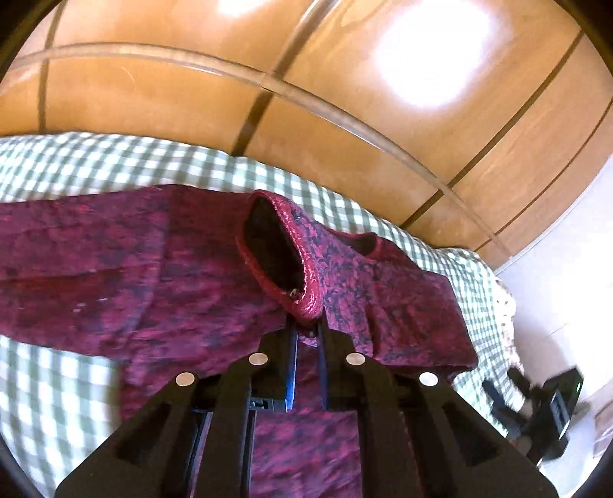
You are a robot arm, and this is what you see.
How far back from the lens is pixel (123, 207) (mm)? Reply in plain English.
From the lens, pixel (123, 207) is about 160 mm away.
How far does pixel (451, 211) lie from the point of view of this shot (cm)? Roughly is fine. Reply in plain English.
Pixel (451, 211) appears at a camera distance of 49 cm.
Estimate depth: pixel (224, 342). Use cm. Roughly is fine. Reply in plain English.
The distance from the camera to pixel (224, 342) is 15 cm.
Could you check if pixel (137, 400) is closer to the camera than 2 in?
no
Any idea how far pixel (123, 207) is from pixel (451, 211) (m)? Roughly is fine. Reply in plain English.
Measured in 3D, the distance from pixel (123, 207) to pixel (451, 211) is 0.62 m.
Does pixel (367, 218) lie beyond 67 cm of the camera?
no
